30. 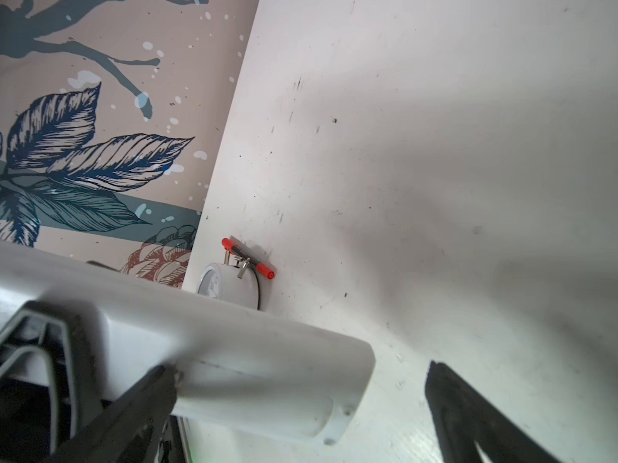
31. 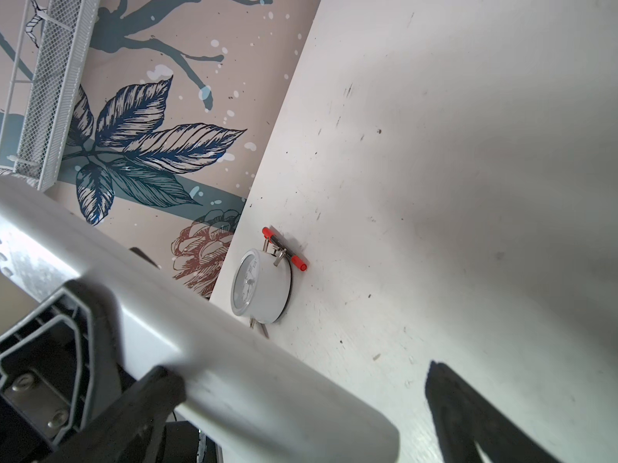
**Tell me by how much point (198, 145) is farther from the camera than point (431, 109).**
Point (198, 145) is farther by 33.4 centimeters.

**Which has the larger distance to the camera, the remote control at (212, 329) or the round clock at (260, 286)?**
That's the round clock.

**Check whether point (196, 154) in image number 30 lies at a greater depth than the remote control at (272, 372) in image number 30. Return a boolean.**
True

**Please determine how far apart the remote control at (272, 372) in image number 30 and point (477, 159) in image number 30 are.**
14.6 centimeters

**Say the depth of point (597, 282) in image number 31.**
Somewhere near 11.8 centimeters.

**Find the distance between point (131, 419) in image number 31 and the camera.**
About 7.1 centimeters.

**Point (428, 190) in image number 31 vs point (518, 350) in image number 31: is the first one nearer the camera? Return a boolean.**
False

